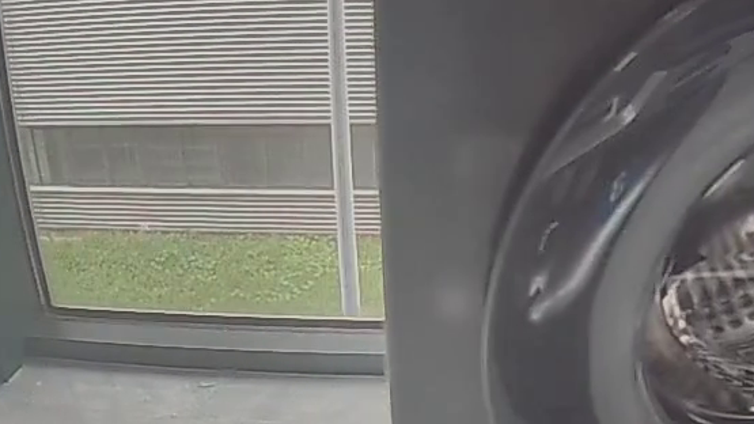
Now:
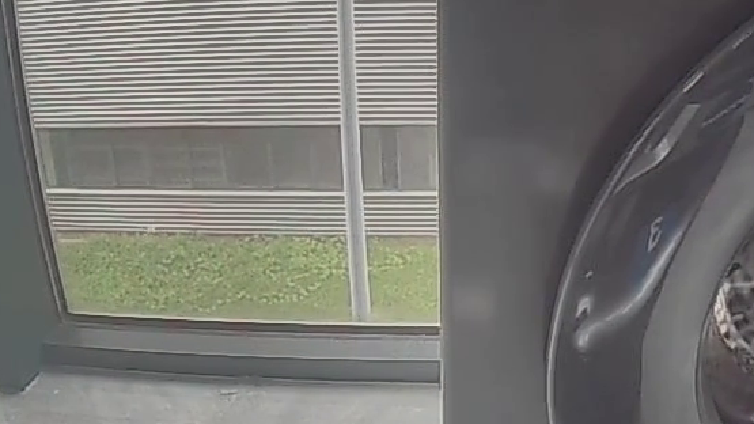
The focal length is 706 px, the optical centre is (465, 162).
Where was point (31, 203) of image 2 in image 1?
[15, 199]
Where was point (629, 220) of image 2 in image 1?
[565, 214]
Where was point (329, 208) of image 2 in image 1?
[320, 207]
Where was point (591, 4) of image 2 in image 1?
[523, 1]
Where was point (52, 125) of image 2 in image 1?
[41, 122]
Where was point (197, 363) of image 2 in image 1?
[179, 356]
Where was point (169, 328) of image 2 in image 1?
[152, 321]
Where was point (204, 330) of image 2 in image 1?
[186, 324]
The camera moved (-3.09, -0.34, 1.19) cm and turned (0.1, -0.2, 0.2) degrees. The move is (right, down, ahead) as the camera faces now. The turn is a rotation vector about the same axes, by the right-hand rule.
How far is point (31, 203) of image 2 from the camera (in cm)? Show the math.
Same point in image 1: (15, 199)
Lens distortion: too large to triangulate
Estimated depth ≈ 106.1 cm
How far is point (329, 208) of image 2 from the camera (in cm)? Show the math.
Same point in image 1: (320, 207)
Lens distortion: small
Corrected for the turn = (320, 207) rotated by (-0.1, 0.2, -0.2) degrees = (323, 209)
Disparity in x = 323 − 329 = -6 px, too small to triangulate
Estimated depth ≈ 109.0 cm
